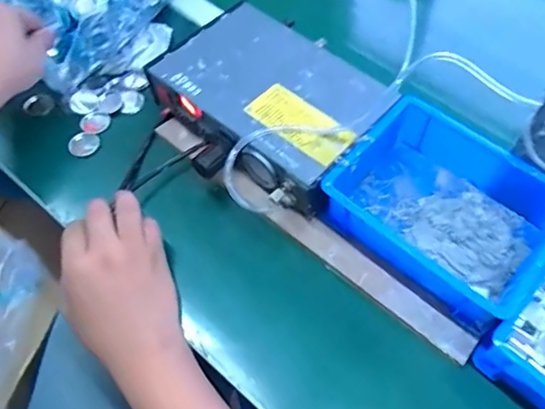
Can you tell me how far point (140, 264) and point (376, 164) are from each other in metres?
0.259

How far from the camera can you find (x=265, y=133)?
1.582 ft

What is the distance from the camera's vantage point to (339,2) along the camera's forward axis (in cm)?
219.9

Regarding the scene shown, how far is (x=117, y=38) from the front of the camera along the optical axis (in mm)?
602

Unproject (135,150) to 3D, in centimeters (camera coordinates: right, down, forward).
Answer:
(-14.8, -5.9, 55.5)

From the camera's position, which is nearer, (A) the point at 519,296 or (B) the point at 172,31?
(A) the point at 519,296

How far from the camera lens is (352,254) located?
0.490 metres

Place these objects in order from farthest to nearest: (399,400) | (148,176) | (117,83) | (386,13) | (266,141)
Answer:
(386,13) → (117,83) → (148,176) → (266,141) → (399,400)

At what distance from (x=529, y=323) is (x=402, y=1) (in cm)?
177.8

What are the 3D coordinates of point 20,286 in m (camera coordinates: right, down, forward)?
(-0.421, 0.137, 0.871)

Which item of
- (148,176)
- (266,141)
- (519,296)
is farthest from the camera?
(148,176)

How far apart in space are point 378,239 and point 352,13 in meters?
1.931

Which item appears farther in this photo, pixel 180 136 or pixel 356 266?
pixel 180 136

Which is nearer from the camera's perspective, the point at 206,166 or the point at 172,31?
the point at 206,166

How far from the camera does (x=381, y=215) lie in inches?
19.77

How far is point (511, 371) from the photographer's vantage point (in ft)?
1.338

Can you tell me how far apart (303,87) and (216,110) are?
0.092 m

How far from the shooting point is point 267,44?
0.545m

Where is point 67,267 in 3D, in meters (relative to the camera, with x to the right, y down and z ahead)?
(-0.168, 0.052, 0.426)

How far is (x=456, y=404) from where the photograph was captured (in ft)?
1.384

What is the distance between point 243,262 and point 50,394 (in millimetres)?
281

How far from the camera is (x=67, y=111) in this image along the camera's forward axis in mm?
590

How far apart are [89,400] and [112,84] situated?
14.27 inches
